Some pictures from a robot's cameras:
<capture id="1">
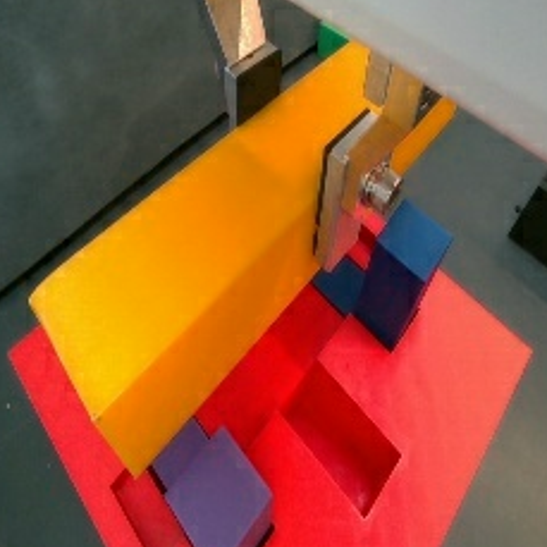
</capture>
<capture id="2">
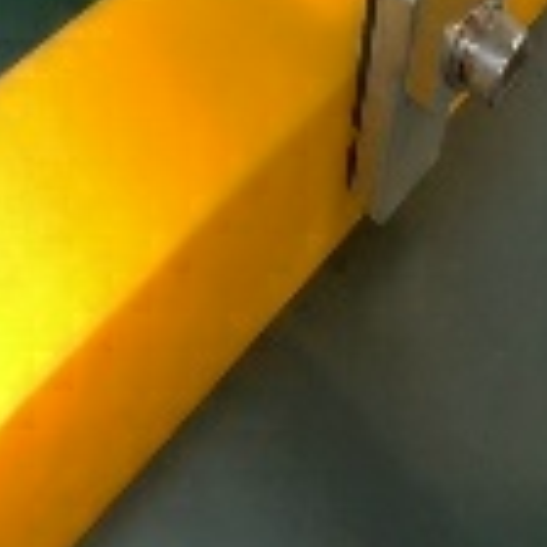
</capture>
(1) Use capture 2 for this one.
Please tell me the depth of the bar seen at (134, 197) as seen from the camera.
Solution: Estimated at 104 mm.
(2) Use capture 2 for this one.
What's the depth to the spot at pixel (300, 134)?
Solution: It's about 113 mm away.
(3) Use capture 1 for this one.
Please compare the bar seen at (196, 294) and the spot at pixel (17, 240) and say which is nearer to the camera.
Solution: That would be the bar seen at (196, 294).
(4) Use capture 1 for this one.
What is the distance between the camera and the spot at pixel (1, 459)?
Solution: About 246 mm.
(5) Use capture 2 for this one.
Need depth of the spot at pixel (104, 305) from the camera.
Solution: Roughly 97 mm from the viewpoint.
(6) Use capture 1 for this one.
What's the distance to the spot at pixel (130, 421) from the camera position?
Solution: 92 mm.
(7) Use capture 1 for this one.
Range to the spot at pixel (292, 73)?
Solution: Roughly 446 mm from the viewpoint.
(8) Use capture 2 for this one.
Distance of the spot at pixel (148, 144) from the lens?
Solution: Roughly 108 mm.
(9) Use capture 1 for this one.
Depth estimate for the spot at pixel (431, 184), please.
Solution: That's 369 mm.
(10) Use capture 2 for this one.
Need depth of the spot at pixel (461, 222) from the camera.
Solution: It's about 152 mm away.
